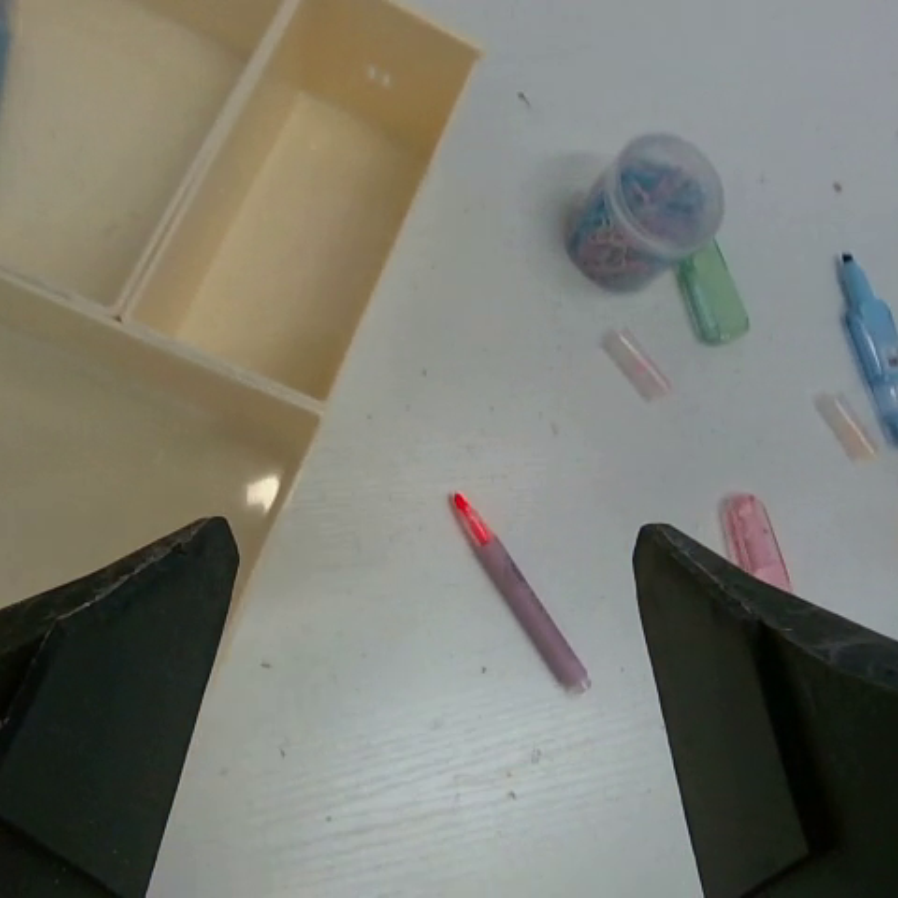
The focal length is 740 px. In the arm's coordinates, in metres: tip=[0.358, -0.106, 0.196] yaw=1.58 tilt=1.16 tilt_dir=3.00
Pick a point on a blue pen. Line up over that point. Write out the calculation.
Blue pen: at (876, 345)
Going straight down, the gripper lands at: (315, 590)
Offset right in the image: about 0.305 m
Offset up in the image: about 0.141 m
Image right, in the arm's axes = (cos(yaw), sin(yaw)) = (cos(1.58), sin(1.58)) = (-0.009, 1.000)
Image up, in the arm's axes = (-sin(yaw), cos(yaw)) = (-1.000, -0.009)
Move = offset right * image right + offset up * image up = 0.305 * (-0.009, 1.000) + 0.141 * (-1.000, -0.009) = (-0.144, 0.304) m
Goal = tip + move = (0.358, -0.106) + (-0.144, 0.304) = (0.214, 0.198) m
Length of the move = sqrt((-0.144)^2 + 0.304^2) = 0.336 m
Lined up before moving (within 0.02 m)? 0.336 >= 0.02, so no
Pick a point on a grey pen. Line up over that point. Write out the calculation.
Grey pen: at (511, 584)
Going straight down, the gripper lands at: (315, 590)
Offset right in the image: about 0.086 m
Offset up in the image: about 0.004 m
Image right, in the arm's axes = (cos(yaw), sin(yaw)) = (cos(1.58), sin(1.58)) = (-0.009, 1.000)
Image up, in the arm's axes = (-sin(yaw), cos(yaw)) = (-1.000, -0.009)
Move = offset right * image right + offset up * image up = 0.086 * (-0.009, 1.000) + 0.004 * (-1.000, -0.009) = (-0.005, 0.086) m
Goal = tip + move = (0.358, -0.106) + (-0.005, 0.086) = (0.353, -0.020) m
Length of the move = sqrt((-0.005)^2 + 0.086^2) = 0.086 m
Lined up before moving (within 0.02 m)? 0.086 >= 0.02, so no
